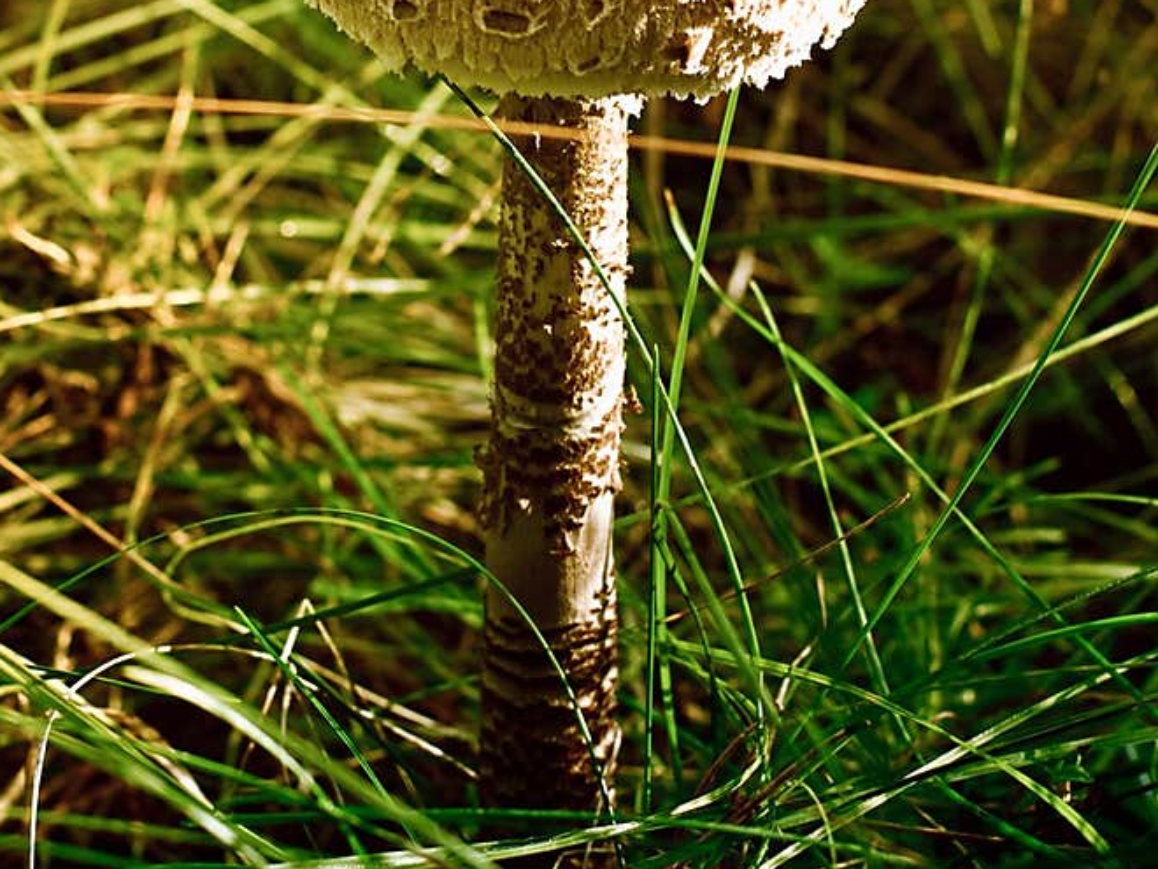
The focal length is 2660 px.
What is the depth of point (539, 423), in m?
0.361
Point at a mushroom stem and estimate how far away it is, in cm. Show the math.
Location: (557, 460)
Opposite edges: (543, 808), (565, 97)
Span in pixels = sqrt((565 - 543)**2 + (808 - 97)**2) = 711 px
Real span ~ 9.7 cm
Depth = focal length * real span / span in pixels = 2660 * 9.7 / 711 = 36.3 cm
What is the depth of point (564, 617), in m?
0.371
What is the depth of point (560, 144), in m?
0.352
